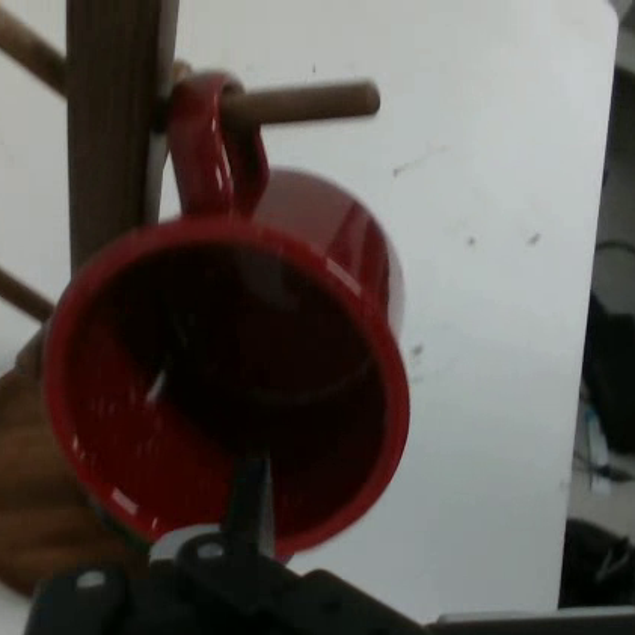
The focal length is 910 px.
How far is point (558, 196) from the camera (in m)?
0.647
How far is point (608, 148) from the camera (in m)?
1.545
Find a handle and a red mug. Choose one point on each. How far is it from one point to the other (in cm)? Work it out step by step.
Handle: at (219, 162), depth ≈ 23.6 cm
Red mug: at (225, 335), depth ≈ 30.2 cm
Gap in the image plane ≈ 4.3 cm
Depth gap = 30.2 - 23.6 = 6.6 cm
Total distance = √(gap in the image plane² + depth gap²) = √(4.3² + 6.6²) = 7.9 cm
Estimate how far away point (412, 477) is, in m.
0.508
